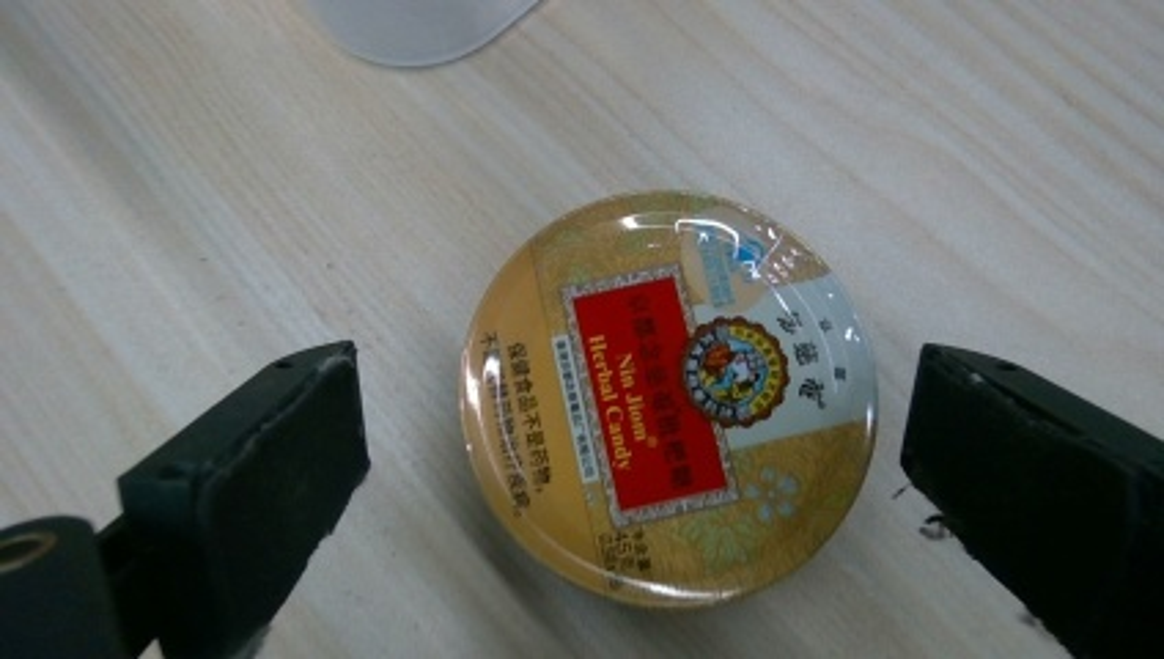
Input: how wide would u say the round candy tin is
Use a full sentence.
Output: The estimated width of the round candy tin is 6.8 cm.
